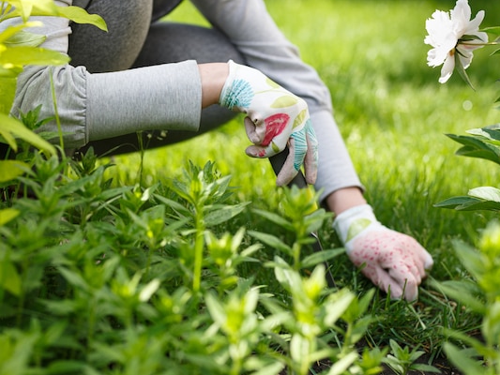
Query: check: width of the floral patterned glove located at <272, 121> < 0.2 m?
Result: Yes
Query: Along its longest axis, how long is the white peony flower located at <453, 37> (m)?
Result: Approximately 0.10 m
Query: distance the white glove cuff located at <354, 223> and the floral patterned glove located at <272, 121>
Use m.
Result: Approximately 0.29 m
